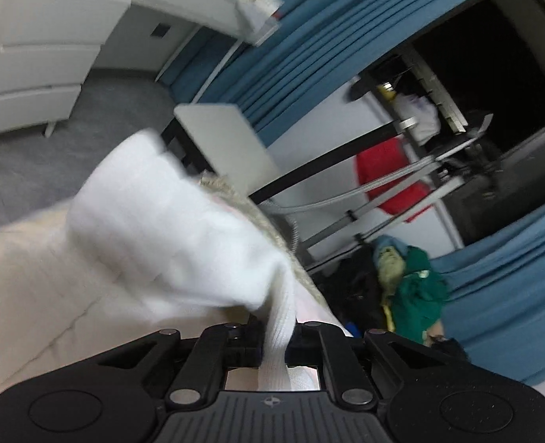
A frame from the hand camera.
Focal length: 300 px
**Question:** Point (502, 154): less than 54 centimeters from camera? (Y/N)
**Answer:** N

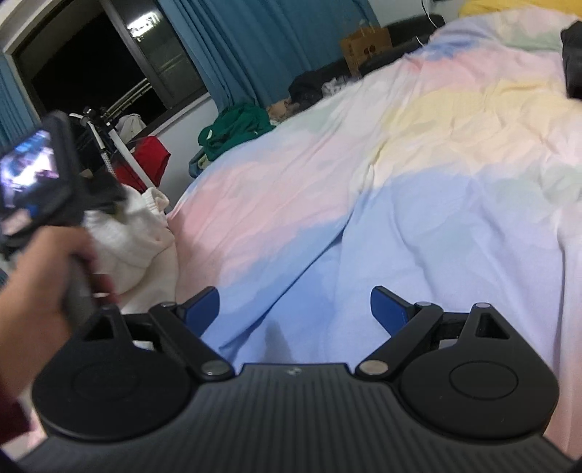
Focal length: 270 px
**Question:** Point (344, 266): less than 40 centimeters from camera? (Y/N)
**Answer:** Y

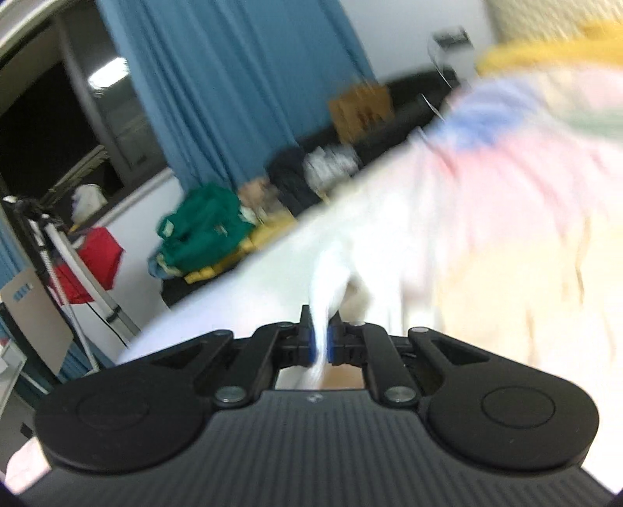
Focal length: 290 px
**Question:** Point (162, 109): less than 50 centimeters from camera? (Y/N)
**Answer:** N

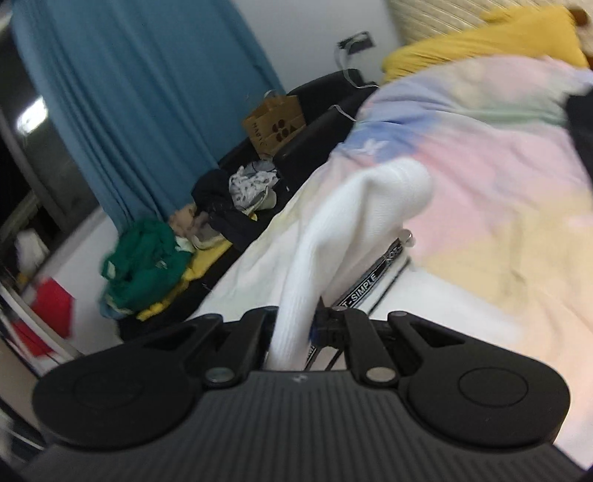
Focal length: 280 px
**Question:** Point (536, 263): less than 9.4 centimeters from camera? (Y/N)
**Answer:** N

